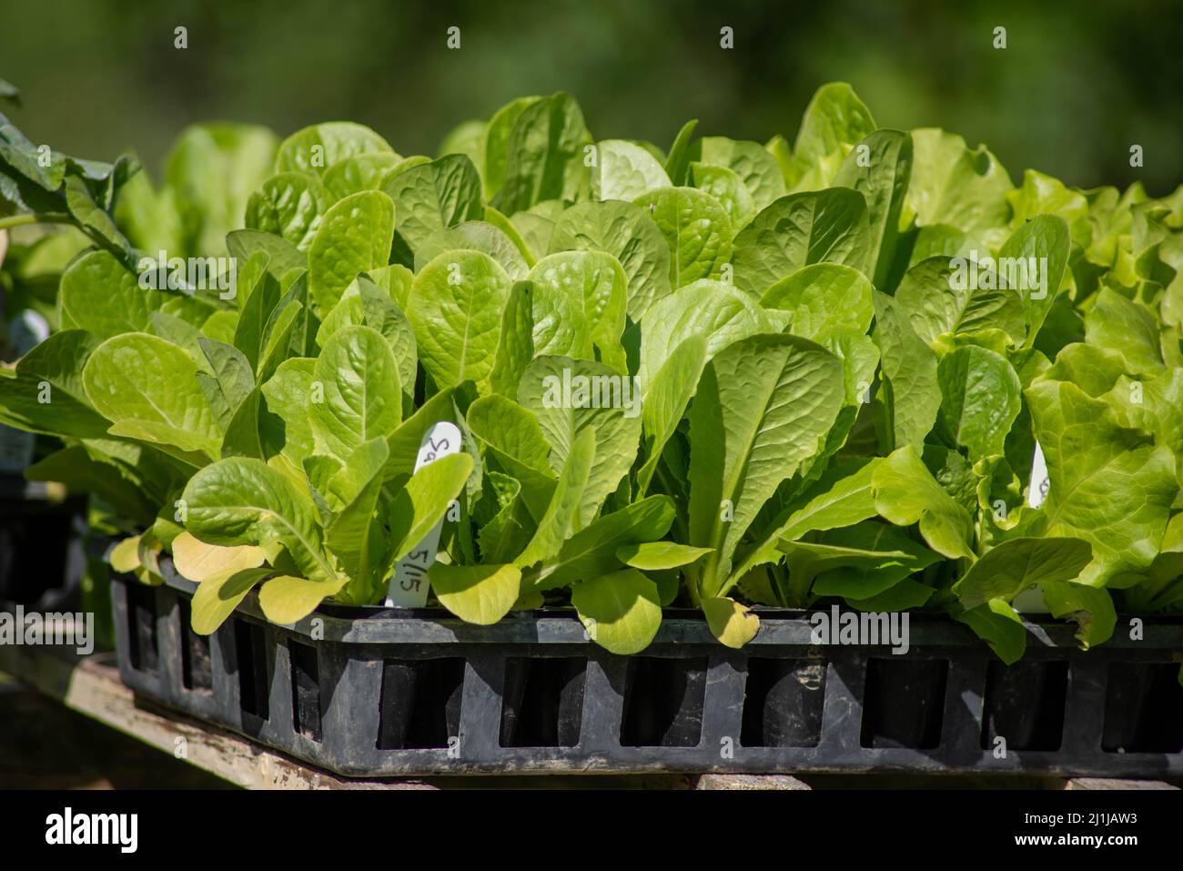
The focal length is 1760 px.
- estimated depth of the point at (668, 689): 718 mm
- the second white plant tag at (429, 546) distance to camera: 687 mm
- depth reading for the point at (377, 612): 687 mm
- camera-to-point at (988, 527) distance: 725 mm
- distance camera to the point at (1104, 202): 967 mm
